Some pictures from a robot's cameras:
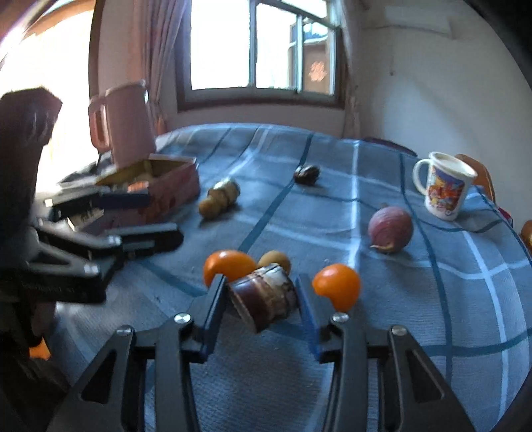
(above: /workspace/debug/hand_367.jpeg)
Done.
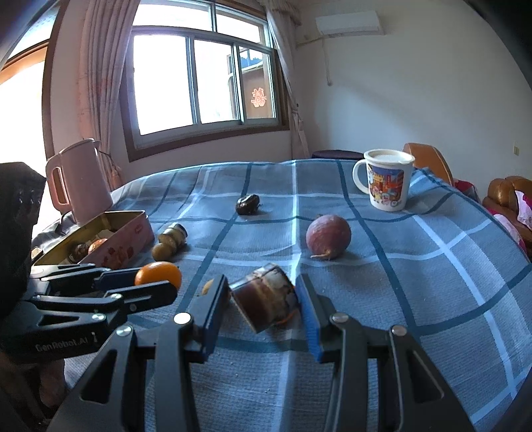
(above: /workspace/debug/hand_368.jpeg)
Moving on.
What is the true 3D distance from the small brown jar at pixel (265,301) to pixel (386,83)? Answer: 258.0 cm
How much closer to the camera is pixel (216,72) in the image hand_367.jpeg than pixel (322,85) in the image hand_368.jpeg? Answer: 87.9 cm
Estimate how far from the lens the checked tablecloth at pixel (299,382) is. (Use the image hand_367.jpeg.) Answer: 9.4 cm
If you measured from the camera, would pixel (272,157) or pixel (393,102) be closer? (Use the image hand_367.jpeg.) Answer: Pixel (272,157)
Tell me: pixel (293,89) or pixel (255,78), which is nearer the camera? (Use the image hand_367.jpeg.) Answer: Pixel (255,78)
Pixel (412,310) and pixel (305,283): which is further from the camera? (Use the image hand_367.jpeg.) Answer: Pixel (412,310)
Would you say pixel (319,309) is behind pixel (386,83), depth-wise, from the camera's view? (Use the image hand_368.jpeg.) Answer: Nope
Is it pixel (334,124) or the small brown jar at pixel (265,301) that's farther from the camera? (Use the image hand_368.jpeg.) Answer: Pixel (334,124)
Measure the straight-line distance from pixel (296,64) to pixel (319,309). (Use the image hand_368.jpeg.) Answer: 298.3 cm
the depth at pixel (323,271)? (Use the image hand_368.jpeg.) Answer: 20.1 cm
